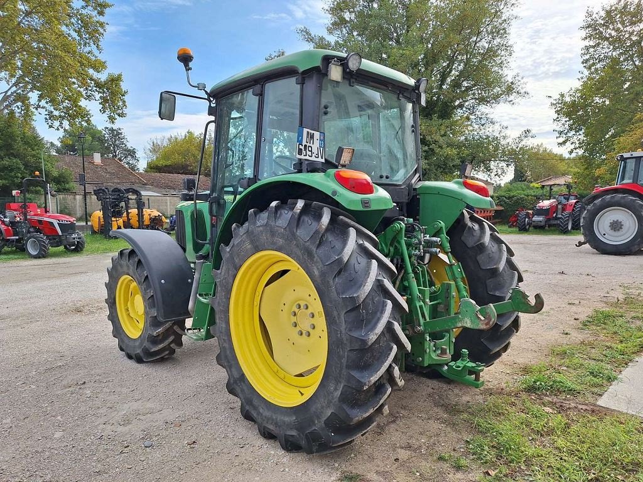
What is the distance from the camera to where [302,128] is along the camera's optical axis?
2.61 meters

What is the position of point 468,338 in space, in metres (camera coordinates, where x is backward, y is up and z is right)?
(-3.22, -0.72, 1.09)

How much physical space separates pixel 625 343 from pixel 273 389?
11.2ft

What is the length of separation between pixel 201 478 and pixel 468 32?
75.7 feet

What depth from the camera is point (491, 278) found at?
3188 millimetres

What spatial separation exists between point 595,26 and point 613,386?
26523 mm

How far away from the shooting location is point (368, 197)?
2.36 metres

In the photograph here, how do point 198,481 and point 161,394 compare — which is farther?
point 161,394

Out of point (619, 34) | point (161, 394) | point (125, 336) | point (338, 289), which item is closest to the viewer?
point (338, 289)

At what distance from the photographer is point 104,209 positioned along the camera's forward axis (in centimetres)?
1784

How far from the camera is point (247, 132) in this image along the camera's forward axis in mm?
3357

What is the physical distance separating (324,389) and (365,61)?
7.24ft

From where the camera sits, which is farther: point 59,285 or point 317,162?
point 59,285

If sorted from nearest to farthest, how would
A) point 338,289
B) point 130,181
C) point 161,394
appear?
point 338,289, point 161,394, point 130,181

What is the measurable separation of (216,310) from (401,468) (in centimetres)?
146

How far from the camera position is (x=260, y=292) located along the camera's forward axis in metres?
2.87

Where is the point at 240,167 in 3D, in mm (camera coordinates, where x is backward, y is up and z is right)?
(-3471, 581, -646)

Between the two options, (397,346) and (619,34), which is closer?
(397,346)

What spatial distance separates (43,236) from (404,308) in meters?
13.6

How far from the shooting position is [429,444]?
8.18 feet

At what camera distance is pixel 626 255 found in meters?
10.5

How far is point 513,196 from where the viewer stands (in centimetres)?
2384

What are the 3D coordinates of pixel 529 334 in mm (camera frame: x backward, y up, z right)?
(-4586, -986, 2186)
